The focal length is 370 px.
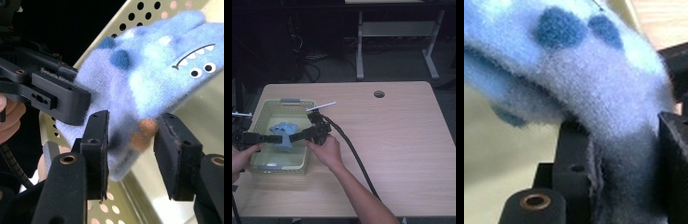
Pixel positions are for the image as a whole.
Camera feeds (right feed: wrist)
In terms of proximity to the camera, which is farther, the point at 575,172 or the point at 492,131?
the point at 492,131

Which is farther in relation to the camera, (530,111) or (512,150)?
(512,150)

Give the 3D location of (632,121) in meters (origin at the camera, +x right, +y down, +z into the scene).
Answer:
(0.015, 0.002, 0.094)

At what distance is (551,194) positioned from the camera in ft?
0.230

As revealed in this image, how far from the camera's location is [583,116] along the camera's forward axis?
90 millimetres

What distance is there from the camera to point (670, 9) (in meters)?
0.400

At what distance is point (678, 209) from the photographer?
3.19 inches

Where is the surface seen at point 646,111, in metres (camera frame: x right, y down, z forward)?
(0.019, 0.000, 0.099)

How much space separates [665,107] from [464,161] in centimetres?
12.3

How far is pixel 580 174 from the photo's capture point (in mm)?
73

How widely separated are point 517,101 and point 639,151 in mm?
33

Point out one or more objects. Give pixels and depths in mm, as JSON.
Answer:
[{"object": "glove", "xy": [488, 26], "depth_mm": 84}]

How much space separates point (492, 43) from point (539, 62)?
12 mm

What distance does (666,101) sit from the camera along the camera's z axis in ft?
0.381

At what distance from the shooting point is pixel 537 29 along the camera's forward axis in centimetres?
8.9

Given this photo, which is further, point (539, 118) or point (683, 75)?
point (683, 75)

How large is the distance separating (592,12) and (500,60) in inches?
1.29

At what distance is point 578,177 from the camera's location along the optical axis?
0.073 meters
